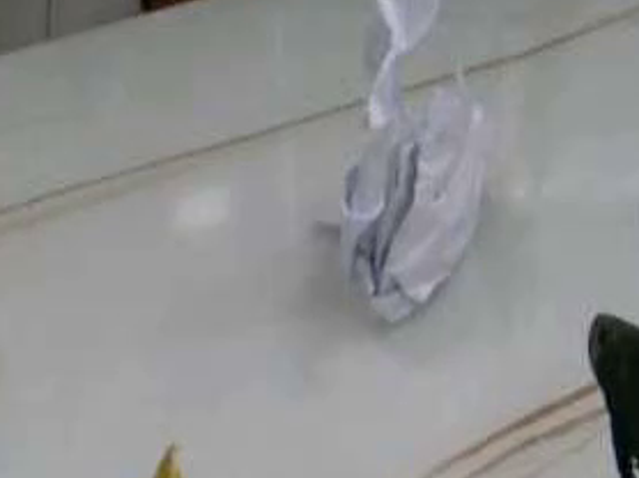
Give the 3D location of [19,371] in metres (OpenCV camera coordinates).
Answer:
(-0.175, 0.057, 0.410)

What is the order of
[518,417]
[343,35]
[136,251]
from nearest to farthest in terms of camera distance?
[518,417]
[136,251]
[343,35]

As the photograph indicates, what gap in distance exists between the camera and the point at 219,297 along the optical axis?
436mm

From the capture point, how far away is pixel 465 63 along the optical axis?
2.019 ft

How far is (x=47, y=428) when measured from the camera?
1.218ft

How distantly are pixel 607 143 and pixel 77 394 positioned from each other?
0.338 metres

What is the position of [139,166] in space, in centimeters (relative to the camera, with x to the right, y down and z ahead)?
(-14.4, -4.4, 58.2)

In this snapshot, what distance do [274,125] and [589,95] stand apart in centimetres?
22.1

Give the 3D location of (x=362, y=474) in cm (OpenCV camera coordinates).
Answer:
(1.8, 7.6, 32.5)

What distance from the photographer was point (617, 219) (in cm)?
43.4

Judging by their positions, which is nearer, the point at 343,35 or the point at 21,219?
the point at 21,219

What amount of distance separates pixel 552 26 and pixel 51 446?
18.47 inches

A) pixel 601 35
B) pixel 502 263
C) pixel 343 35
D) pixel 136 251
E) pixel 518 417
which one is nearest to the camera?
pixel 518 417

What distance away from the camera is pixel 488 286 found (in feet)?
1.336

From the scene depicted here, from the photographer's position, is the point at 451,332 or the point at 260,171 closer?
the point at 451,332

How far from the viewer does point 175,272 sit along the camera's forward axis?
1.517ft

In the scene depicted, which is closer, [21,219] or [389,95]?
[389,95]

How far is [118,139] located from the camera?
2.066ft

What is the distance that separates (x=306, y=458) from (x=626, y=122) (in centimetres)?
28.8

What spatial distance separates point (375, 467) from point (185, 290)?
0.550ft

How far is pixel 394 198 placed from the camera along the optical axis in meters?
0.359

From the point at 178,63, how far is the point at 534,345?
1.544 feet

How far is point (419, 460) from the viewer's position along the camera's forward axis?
1.073 ft
